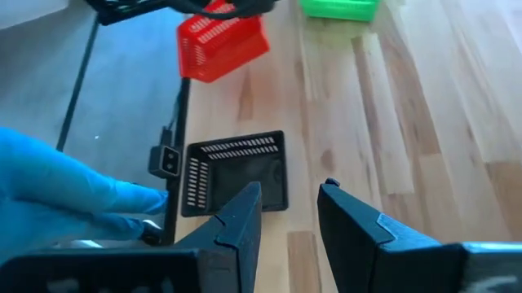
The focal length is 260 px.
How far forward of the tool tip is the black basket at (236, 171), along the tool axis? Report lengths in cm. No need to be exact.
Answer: approx. 29 cm
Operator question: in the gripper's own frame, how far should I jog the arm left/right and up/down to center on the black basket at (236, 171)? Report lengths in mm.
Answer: 57 mm left / 132 mm down
